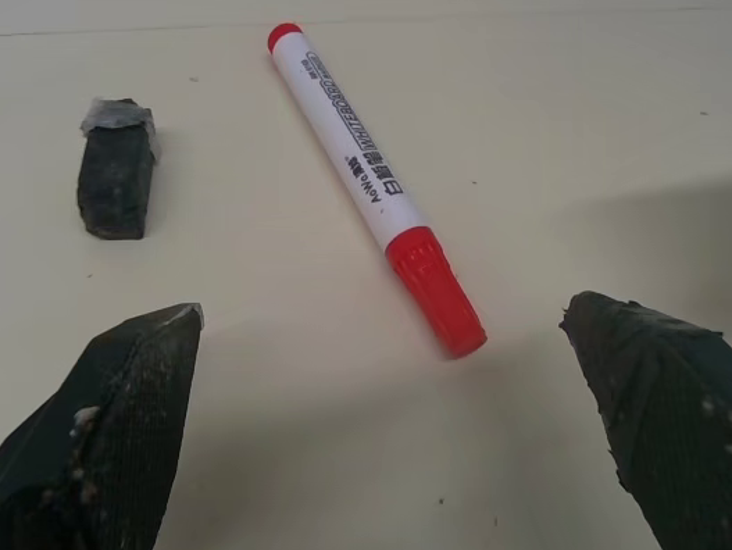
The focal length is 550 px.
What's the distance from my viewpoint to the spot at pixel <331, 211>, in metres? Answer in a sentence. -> From where the picture was taken, the spot at pixel <331, 211> is about 0.159 m away.
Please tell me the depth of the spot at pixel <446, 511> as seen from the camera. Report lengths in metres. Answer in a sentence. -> The spot at pixel <446, 511> appears at a camera distance of 0.111 m.
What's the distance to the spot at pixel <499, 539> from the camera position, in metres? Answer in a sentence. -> The z-distance from the camera to the spot at pixel <499, 539> is 0.107 m.
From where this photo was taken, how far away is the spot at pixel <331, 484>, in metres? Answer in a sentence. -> From the viewpoint of this photo, the spot at pixel <331, 484> is 0.109 m away.
